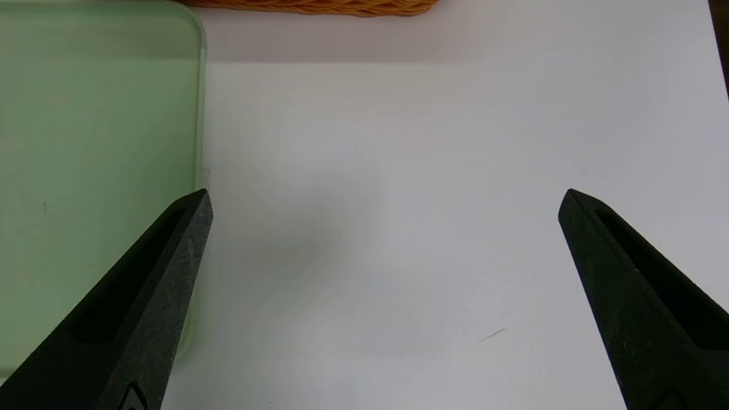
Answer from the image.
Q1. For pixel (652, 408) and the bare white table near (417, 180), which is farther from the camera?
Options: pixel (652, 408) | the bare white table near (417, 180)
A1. the bare white table near (417, 180)

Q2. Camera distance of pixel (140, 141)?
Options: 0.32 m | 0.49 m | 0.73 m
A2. 0.32 m

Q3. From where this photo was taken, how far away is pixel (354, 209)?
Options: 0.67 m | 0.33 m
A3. 0.33 m

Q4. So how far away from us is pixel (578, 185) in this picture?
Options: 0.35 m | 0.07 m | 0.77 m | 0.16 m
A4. 0.35 m

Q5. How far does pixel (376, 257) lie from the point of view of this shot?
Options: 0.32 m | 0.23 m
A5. 0.32 m

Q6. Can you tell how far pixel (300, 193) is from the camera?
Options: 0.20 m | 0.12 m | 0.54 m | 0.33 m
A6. 0.33 m

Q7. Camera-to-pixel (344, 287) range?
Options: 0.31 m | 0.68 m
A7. 0.31 m

